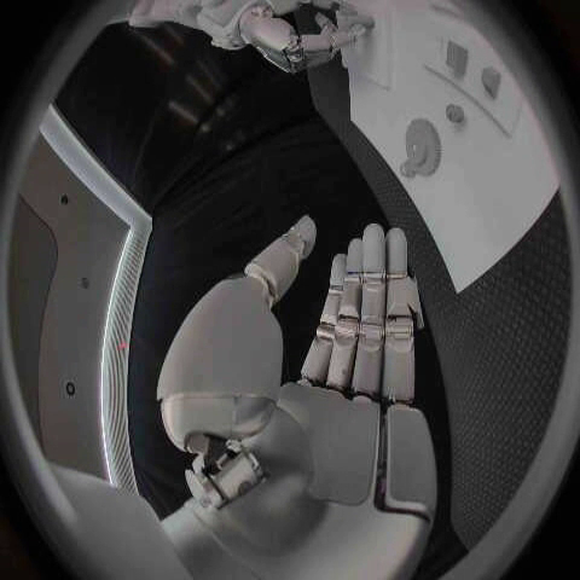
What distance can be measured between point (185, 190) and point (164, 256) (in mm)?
630

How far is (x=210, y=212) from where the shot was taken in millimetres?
1183

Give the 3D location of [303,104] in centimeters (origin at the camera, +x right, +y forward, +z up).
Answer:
(8.9, 99.6, 118.4)

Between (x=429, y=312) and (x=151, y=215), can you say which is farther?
(x=151, y=215)

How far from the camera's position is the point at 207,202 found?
1.234m

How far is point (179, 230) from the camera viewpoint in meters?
1.272

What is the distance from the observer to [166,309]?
108.2cm

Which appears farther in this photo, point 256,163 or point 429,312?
point 256,163

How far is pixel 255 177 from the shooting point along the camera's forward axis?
1136mm

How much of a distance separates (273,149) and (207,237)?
0.781 m

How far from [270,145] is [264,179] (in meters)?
0.348

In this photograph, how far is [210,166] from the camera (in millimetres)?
1307

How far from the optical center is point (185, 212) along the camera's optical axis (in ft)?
4.315

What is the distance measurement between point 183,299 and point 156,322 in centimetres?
37.2

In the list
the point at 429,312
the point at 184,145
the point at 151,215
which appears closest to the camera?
the point at 429,312

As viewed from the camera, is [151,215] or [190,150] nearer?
[190,150]

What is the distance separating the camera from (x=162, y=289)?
45.52 inches

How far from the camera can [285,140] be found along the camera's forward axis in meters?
1.163

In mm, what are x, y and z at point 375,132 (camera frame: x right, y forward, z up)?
(147, 222, 227)

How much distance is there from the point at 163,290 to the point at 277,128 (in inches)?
57.18

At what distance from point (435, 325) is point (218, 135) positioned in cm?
165.7

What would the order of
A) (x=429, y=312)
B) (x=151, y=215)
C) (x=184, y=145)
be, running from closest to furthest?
(x=429, y=312)
(x=184, y=145)
(x=151, y=215)

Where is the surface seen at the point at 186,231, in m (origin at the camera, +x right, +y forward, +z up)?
(-0.911, 1.226, 0.411)
